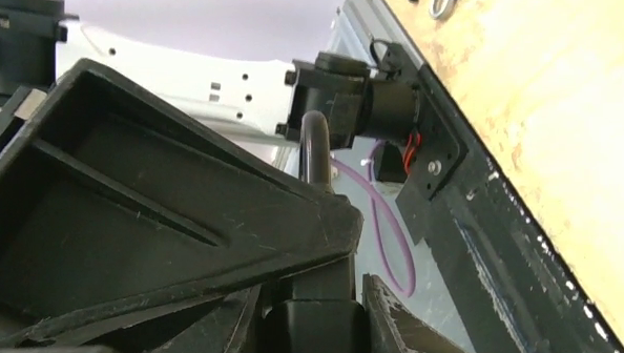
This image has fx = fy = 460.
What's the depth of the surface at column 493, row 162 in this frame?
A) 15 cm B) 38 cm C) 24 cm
B

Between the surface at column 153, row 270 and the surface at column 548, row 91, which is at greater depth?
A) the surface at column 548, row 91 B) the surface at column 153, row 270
A

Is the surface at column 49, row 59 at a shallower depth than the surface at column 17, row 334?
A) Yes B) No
B

